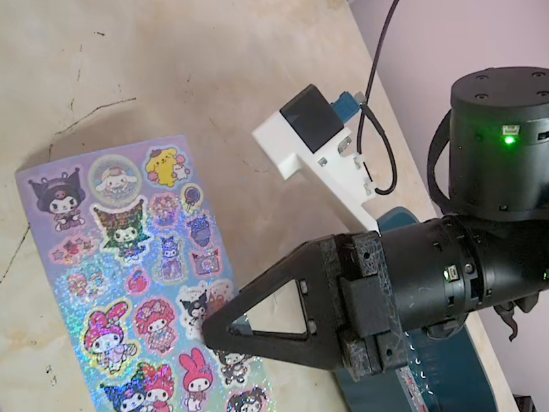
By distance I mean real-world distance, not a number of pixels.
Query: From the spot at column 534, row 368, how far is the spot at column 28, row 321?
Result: The real-world distance between the spot at column 534, row 368 and the spot at column 28, row 321 is approximately 79.8 cm.
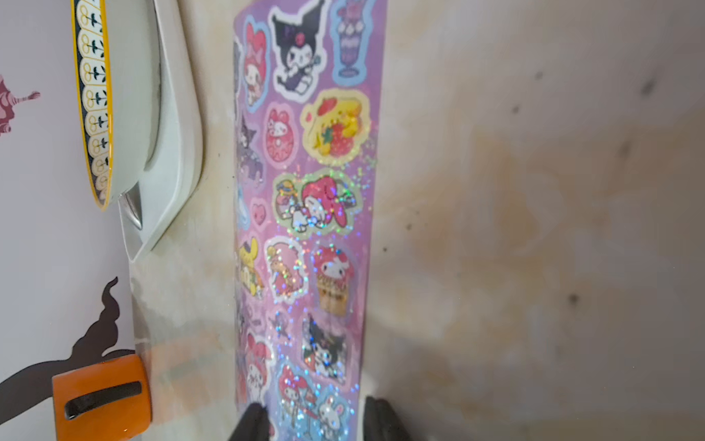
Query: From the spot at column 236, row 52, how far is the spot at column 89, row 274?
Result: The real-world distance between the spot at column 236, row 52 and the spot at column 89, row 274 is approximately 44.9 cm.
